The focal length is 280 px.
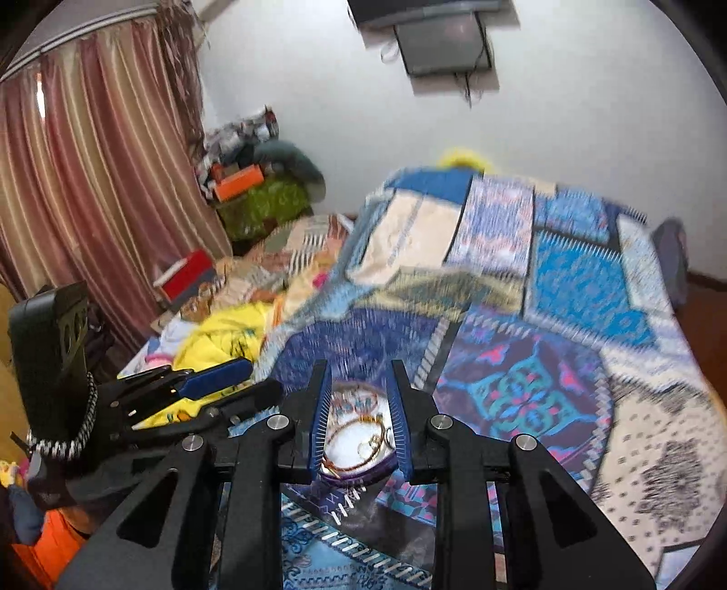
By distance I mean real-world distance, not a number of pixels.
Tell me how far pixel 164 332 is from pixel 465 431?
3.202ft

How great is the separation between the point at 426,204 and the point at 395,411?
1.974ft

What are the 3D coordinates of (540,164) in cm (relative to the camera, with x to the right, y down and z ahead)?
(86.1, -63.1, 98.1)

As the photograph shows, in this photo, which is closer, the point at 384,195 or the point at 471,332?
the point at 471,332

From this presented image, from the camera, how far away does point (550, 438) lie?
182mm

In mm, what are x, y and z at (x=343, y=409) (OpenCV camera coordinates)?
(-11, 106, 258)

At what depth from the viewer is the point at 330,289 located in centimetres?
47.3

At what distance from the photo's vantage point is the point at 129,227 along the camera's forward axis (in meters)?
1.257

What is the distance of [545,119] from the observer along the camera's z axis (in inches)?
32.42

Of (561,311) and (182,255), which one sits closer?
(561,311)

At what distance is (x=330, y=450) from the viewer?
0.219 metres

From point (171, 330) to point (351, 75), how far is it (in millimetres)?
1430

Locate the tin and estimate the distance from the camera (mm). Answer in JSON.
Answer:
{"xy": [364, 474], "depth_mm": 198}

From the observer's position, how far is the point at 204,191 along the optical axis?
151.4 centimetres

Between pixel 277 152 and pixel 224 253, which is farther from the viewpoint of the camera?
pixel 224 253

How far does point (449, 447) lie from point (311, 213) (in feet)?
6.330

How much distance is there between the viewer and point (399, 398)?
9.7 cm

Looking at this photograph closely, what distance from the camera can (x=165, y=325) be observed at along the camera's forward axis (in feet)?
3.494
